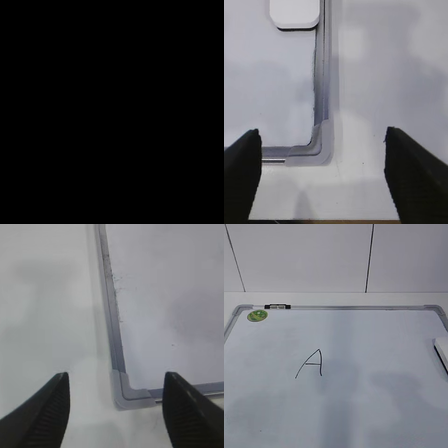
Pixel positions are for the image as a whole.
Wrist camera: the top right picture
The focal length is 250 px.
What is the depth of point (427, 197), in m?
0.08
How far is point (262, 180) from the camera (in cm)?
27.4
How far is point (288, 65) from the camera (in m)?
0.32
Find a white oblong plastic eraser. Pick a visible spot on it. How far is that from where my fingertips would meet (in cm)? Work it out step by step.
Where the fingertips would meet: at (322, 144), depth ≈ 12.1 cm
White oblong plastic eraser: at (295, 2), depth ≈ 30.9 cm
Ahead = object depth - fingertip depth = 30.9 - 12.1 = 18.8 cm
Right of the fingertips ≈ -3.5 cm
Down from the fingertips ≈ -13.5 cm
Total distance = sqrt(ahead^2 + right^2 + down^2) = sqrt(18.8^2 + (-3.5)^2 + (-13.5)^2) = 23.4 cm
